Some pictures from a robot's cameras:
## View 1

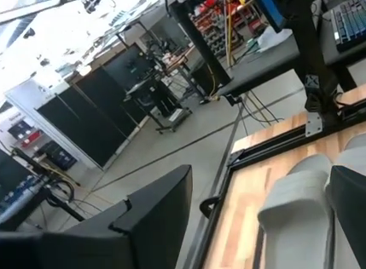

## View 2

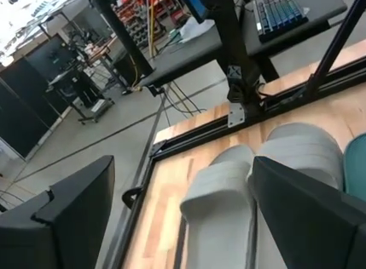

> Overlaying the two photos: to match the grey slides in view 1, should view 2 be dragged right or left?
right
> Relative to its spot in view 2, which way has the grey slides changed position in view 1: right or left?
right
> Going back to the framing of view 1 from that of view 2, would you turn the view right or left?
left
